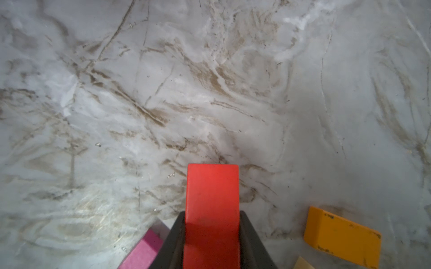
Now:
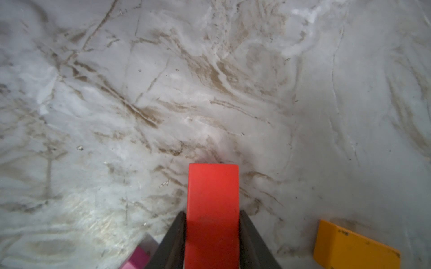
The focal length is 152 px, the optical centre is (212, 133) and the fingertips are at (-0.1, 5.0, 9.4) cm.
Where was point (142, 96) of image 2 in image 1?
[151, 99]
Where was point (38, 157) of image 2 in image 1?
[63, 152]
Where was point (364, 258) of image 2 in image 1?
[348, 239]
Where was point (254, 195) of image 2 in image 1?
[250, 184]
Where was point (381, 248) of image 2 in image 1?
[363, 230]
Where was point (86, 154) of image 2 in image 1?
[104, 149]
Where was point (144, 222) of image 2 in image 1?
[154, 208]
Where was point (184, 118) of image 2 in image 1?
[187, 117]
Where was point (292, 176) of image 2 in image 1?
[284, 168]
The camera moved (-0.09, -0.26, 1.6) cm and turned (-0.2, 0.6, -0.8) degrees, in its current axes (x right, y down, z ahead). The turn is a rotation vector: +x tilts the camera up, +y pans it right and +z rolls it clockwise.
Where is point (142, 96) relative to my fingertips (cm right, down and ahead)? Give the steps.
In image 1: (151, 99)
Lens distortion: small
Without the rotation = (151, 99) rotated by (0.2, -0.6, 0.8) degrees = (150, 97)
Shift in x = 150 - 142 = 8 px, too small to triangulate
Depth by eye ≈ 11.9 cm
Right of the camera ≈ -5.5 cm
Down from the camera ≈ -2.7 cm
Offset = (right, down, depth) - fingertips = (-5.5, -2.7, 11.9) - (-0.1, 5.0, 9.4) = (-5.4, -7.7, 2.5) cm
Between the fingers? no
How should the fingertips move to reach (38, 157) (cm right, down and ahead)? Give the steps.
In image 1: (63, 152)
Lens distortion: small
Without the rotation = (63, 152) rotated by (0.2, -0.6, 0.8) degrees = (60, 150)
Shift in x = 60 - 38 = 22 px
Pixels from centre = 60 - 212 = -152 px
Depth = (focal length · move right - pixels from centre · move ahead) / shift = (152 · (-0.09) - (-152) · 1.6) / 22 = (-13.68 - (-243.2)) / 22 = 229.52 / 22 = 10.4 cm
Right of the camera ≈ -12.0 cm
Down from the camera ≈ 1.5 cm
Offset = (right, down, depth) - fingertips = (-12.0, 1.5, 10.4) - (-0.1, 5.0, 9.4) = (-11.9, -3.5, 1.0) cm
Between the fingers? no
